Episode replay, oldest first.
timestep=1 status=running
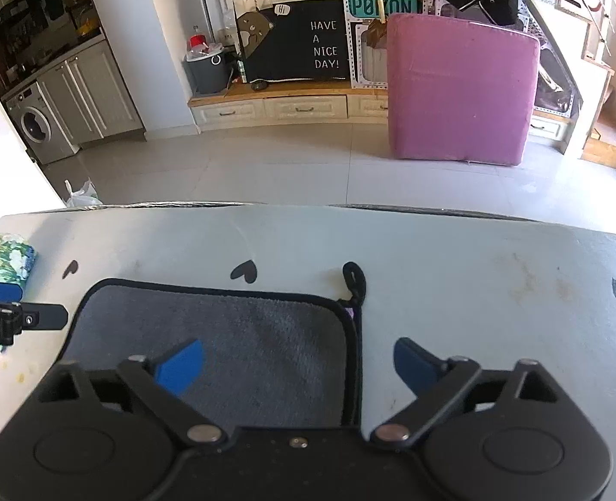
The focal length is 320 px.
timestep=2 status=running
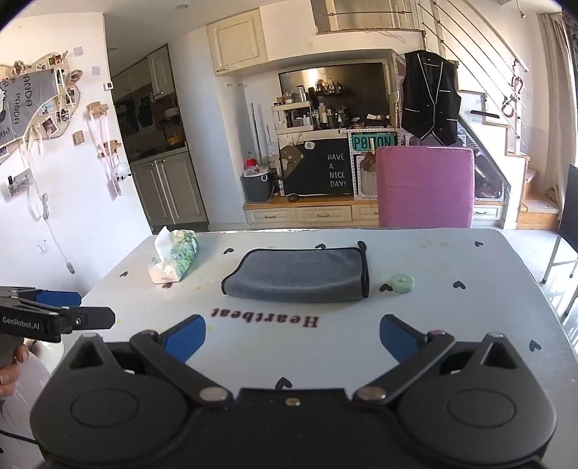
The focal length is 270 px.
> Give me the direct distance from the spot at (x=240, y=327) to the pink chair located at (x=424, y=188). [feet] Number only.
5.7
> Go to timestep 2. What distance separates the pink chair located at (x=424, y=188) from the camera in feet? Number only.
5.8
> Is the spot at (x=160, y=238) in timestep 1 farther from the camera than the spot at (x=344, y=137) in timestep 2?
No
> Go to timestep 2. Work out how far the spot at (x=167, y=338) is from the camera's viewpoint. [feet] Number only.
0.3
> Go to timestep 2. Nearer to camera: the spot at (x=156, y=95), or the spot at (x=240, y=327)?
spot at (x=240, y=327)
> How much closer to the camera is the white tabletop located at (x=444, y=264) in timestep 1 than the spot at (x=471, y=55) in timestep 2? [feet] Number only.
3.3
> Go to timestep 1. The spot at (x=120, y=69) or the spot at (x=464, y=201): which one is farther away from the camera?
spot at (x=120, y=69)
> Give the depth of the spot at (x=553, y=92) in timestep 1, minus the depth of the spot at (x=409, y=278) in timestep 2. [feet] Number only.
2.6
